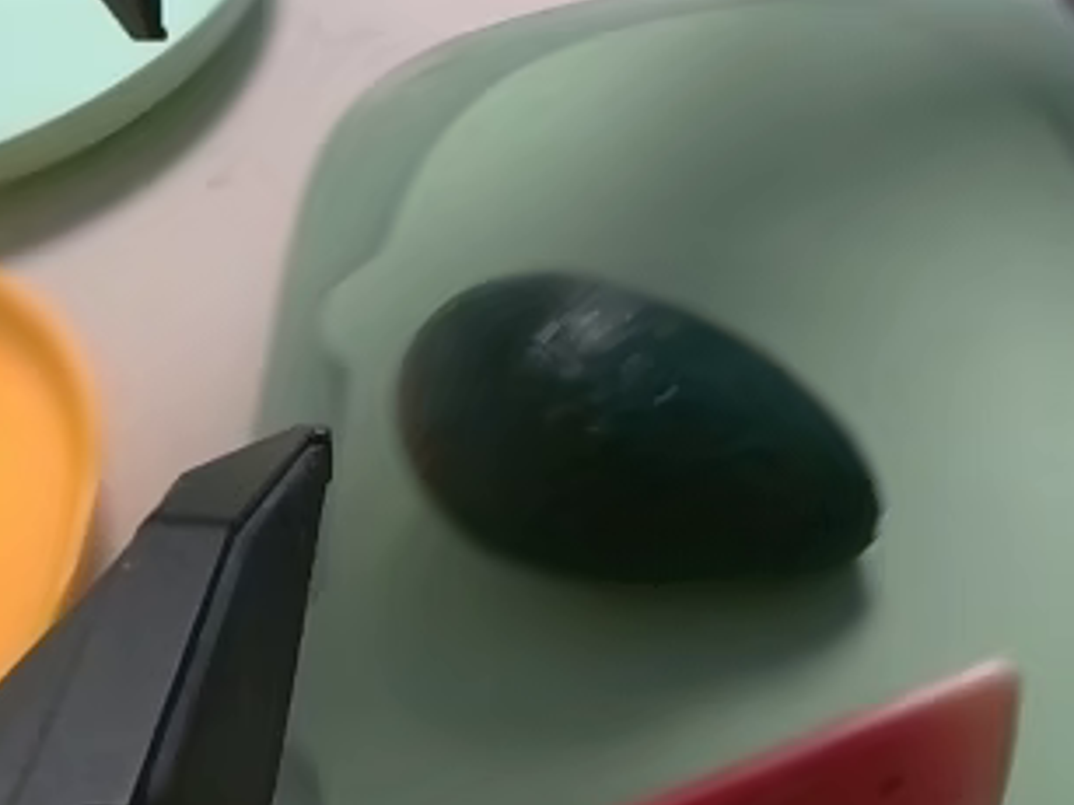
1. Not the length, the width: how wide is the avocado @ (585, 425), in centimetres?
About 5.4 centimetres, judging by the image.
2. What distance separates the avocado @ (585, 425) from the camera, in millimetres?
Maybe 241 millimetres.
